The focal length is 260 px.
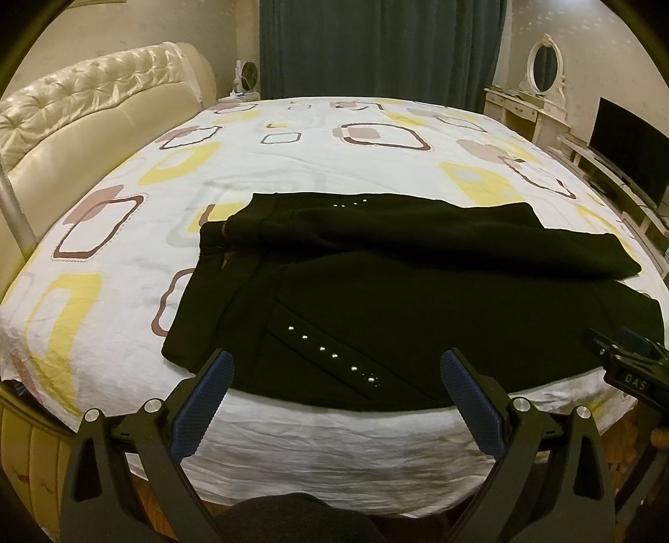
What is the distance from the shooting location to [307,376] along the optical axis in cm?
18.6

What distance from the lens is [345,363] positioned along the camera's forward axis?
0.630ft

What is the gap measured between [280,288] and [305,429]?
4.97 inches

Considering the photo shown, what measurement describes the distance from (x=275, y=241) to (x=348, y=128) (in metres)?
0.595

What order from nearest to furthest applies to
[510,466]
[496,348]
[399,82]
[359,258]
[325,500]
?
[510,466] → [325,500] → [496,348] → [359,258] → [399,82]

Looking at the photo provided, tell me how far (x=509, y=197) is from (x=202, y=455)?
62.5 centimetres

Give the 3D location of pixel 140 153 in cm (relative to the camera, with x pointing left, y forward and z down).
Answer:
(77.1, 68.8, -49.8)

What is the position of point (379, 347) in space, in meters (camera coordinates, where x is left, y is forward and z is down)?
(-0.034, 0.201, 0.054)

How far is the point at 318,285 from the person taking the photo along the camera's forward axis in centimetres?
23.7

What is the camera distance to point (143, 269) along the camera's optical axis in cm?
27.7

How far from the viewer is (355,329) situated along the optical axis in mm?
211

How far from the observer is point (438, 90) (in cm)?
211.8

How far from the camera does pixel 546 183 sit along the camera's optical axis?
0.509 meters

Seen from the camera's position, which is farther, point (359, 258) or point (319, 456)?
point (359, 258)

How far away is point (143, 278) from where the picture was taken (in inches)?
10.45

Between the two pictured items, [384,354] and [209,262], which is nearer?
[384,354]

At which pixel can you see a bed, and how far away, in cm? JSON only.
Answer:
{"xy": [293, 167], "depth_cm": 46.6}
